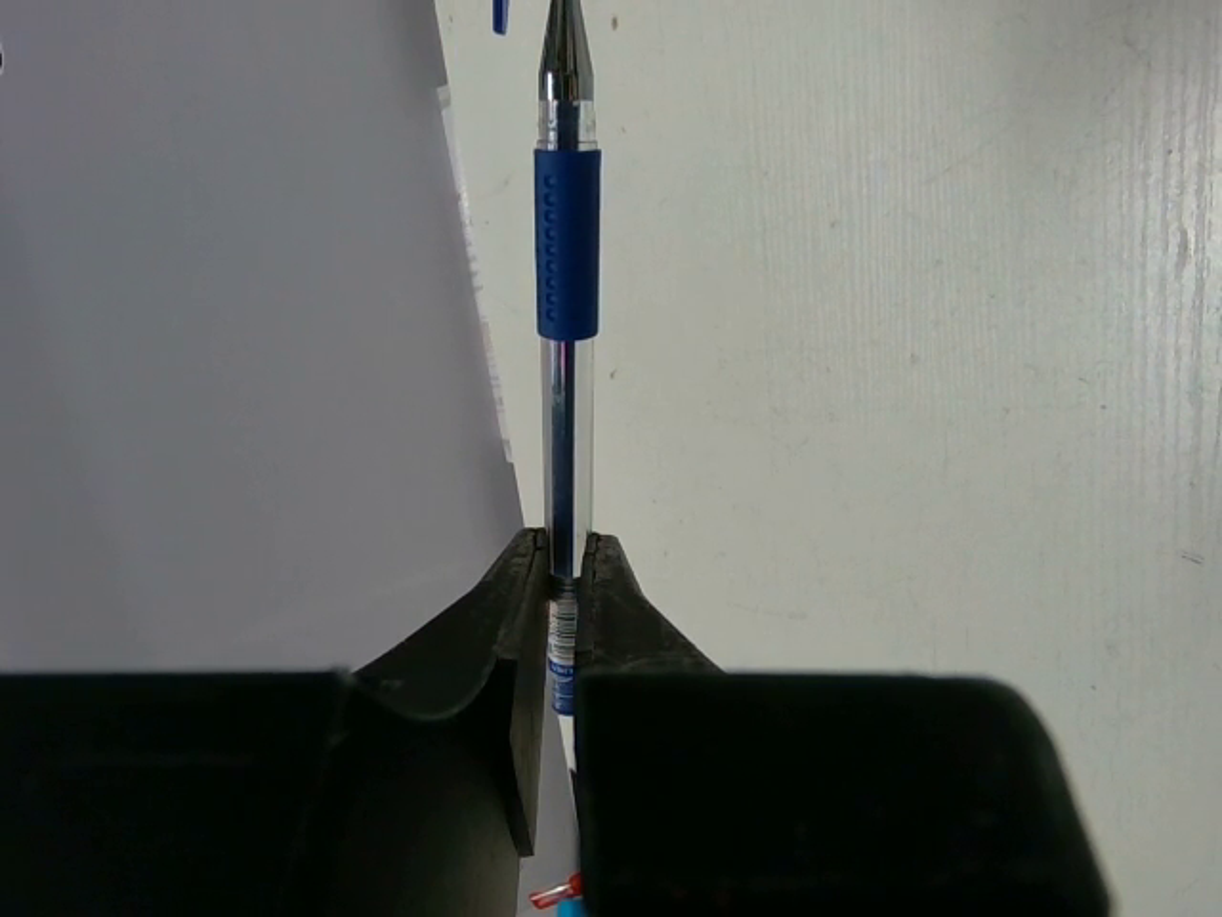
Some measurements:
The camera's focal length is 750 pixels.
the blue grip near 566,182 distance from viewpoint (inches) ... 4.4
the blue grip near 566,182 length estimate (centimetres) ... 2.9
